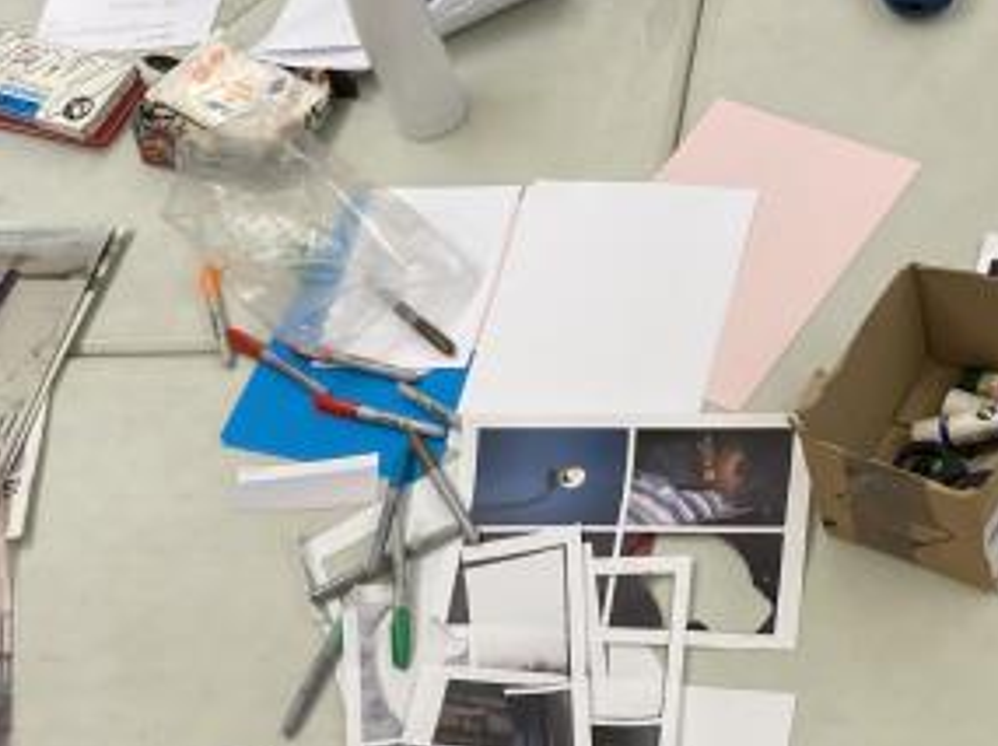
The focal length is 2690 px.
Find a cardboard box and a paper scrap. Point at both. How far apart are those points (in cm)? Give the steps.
Cardboard box: at (915, 390), depth ≈ 197.8 cm
Paper scrap: at (782, 225), depth ≈ 209.6 cm
Gap in the image plane ≈ 15.8 cm
Depth gap = 209.6 − 197.8 = 11.8 cm
Total distance = √(gap in the image plane² + depth gap²) = √(15.8² + 11.8²) = 19.7 cm
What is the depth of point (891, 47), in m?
2.188
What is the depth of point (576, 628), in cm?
192.7
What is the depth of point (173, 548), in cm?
206.5
